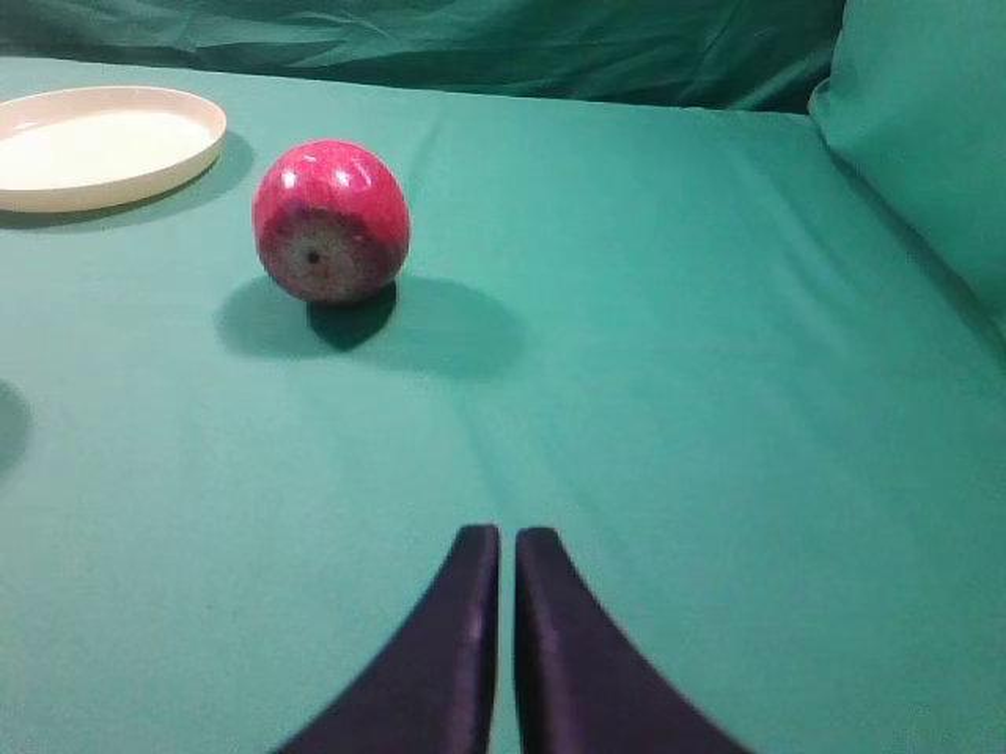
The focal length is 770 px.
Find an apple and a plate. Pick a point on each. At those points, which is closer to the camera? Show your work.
Apple: at (329, 220), depth ≈ 36.2 cm
Plate: at (102, 148), depth ≈ 55.2 cm
Compare the depths: 36.2 < 55.2
Closer: apple
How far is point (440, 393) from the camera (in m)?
0.357
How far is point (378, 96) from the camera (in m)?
0.657
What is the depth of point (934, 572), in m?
0.285
